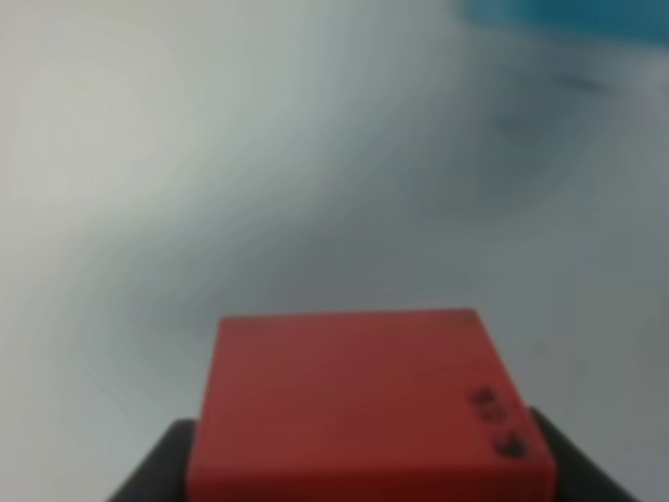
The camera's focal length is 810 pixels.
[request] Distance, pixel (471,98) to pixel (636,426), in inches?
[reply] 3.1 in
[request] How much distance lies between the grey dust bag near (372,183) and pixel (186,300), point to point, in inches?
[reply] I don't see the grey dust bag anywhere in the frame.
[request] Find the distance between pixel (328,220) and the camera. [inches]
[reply] 6.7 in
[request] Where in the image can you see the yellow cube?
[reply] I can't see the yellow cube here.
[request] Tell me the distance from the viewpoint to the red cube near (365,438). [inches]
[reply] 4.1 in
